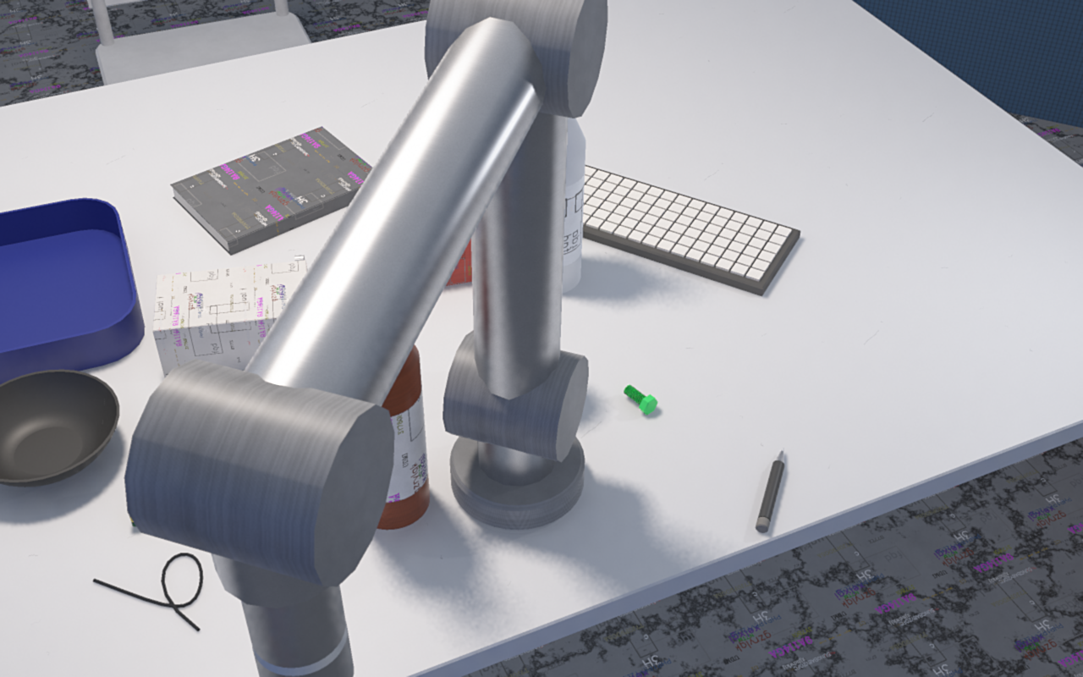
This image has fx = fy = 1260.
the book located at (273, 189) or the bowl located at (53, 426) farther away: the book
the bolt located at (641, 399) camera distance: 1.32 m
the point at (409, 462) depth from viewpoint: 1.15 m
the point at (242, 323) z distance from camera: 1.32 m
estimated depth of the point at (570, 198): 1.38 m
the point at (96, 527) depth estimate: 1.20 m
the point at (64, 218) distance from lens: 1.53 m
